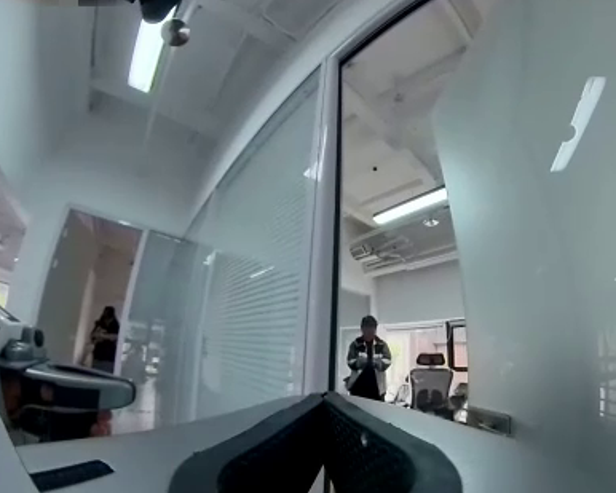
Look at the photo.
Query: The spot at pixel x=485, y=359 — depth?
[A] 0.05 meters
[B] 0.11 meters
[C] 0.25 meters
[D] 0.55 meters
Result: D
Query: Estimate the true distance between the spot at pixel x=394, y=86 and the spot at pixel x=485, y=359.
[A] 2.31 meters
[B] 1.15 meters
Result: A
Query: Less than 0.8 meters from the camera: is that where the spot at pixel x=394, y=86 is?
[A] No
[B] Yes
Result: A
